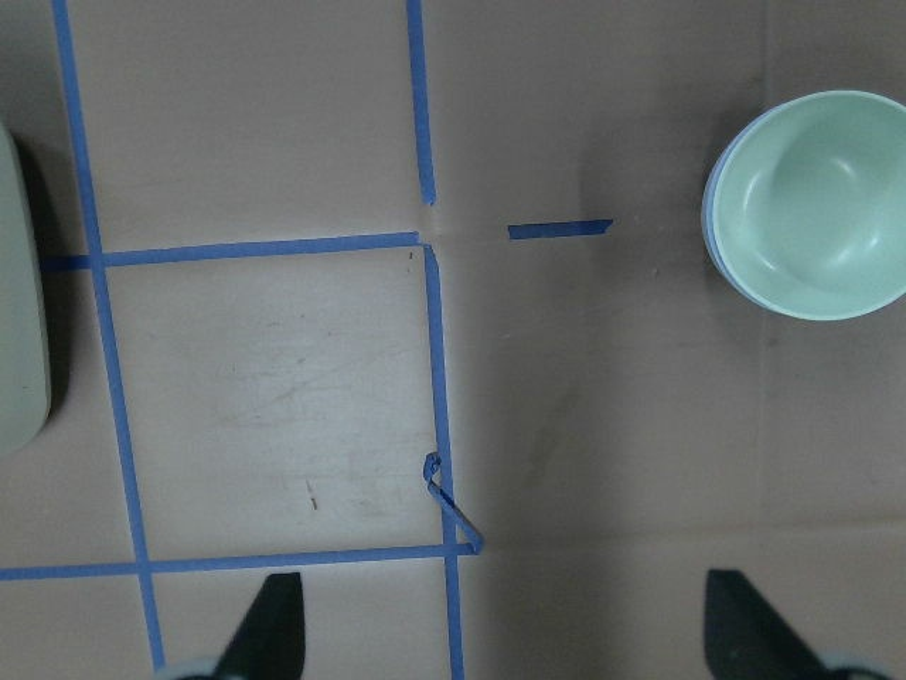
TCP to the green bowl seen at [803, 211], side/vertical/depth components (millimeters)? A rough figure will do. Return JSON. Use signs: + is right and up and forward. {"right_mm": 222, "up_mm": 114, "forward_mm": 305}
